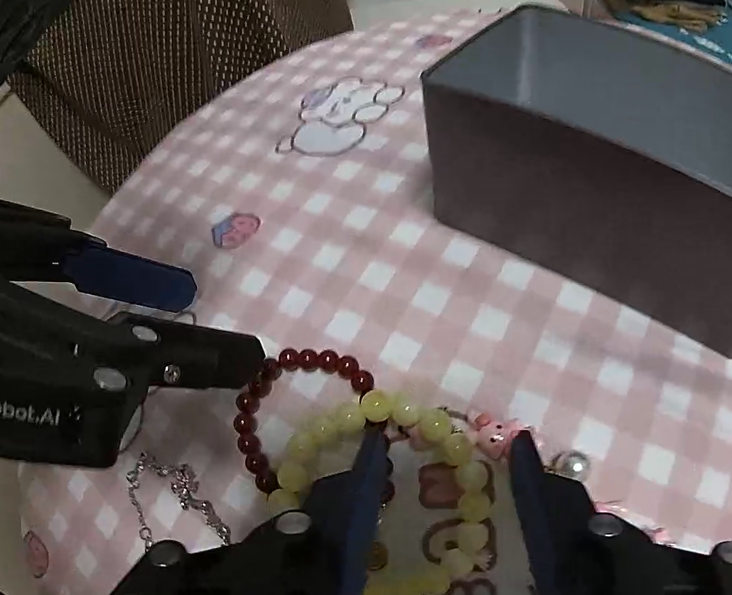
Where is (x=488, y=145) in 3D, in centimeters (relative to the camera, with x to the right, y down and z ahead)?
(3.8, -4.9, 13.1)

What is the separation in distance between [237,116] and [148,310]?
0.15m

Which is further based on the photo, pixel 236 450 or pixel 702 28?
pixel 702 28

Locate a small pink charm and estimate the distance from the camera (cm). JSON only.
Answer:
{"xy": [494, 432], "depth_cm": 13.0}

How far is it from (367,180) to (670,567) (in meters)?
0.19

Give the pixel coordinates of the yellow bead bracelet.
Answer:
(447, 432)

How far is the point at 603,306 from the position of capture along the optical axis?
145mm

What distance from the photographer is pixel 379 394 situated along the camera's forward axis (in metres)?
0.13

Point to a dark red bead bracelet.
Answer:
[275,382]

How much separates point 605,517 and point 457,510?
2.25 inches

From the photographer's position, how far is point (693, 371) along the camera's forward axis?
123 millimetres

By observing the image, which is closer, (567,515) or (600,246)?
(567,515)

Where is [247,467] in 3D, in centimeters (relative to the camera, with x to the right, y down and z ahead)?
(-4.3, 5.7, 14.0)

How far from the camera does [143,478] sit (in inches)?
5.81

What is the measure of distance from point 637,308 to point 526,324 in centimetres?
4.4

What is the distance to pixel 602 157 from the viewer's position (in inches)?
4.15

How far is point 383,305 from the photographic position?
0.17 meters

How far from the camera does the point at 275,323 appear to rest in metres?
0.17

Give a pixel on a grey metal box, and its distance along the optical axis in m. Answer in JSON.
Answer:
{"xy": [625, 183], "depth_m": 0.106}

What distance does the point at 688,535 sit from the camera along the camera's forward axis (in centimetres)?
9.5

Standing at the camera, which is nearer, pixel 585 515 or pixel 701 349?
pixel 585 515
